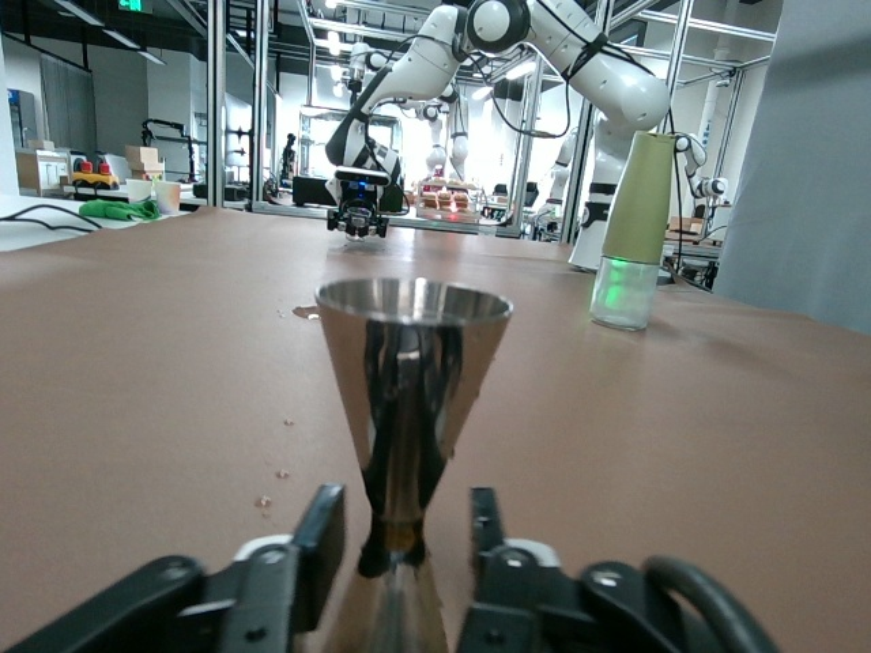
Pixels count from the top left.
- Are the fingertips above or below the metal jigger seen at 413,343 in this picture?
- below
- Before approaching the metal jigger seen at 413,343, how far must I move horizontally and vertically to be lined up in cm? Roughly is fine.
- right 0 centimetres, up 6 centimetres
